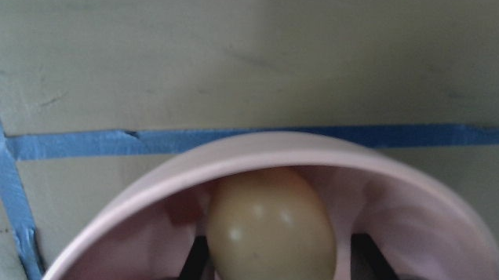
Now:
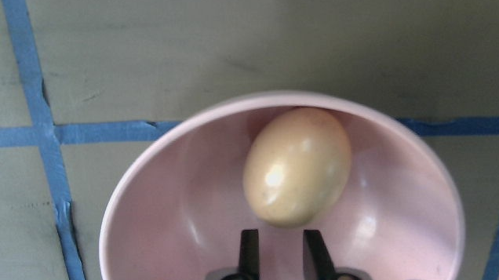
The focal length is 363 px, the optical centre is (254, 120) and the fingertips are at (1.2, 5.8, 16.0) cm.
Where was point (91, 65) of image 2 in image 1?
[48, 59]
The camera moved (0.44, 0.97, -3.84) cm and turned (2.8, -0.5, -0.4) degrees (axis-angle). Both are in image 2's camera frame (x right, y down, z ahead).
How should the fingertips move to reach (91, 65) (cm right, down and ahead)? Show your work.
Same point in image 1: (48, 59)
Lens distortion: small
With the camera's turn undone = (48, 59) rotated by (-2.8, 0.5, 0.4) degrees = (54, 76)
Parallax in x = 54 - 91 = -37 px
Pixels from centre = 54 - 254 = -200 px
Depth = (focal length * move right - pixels from centre * move ahead) / parallax = (363 * 0.44 - (-200) * (-3.84)) / (-37) = (159.72 - 768) / (-37) = -608.28 / (-37) = 16.4 cm
Right of the camera = (x - centre x) * depth / focal length = (91 - 254) * 16.4 / 363 = -7.4 cm
Down from the camera = (y - centre y) * depth / focal length = (65 - 120) * 16.4 / 363 = -2.5 cm
From the fingertips = (right, down, depth) - fingertips = (-7.4, -2.5, 16.4) - (1.2, 5.8, 16.0) = (-8.6, -8.3, 0.4) cm
Would the fingertips close on that exact spot? no
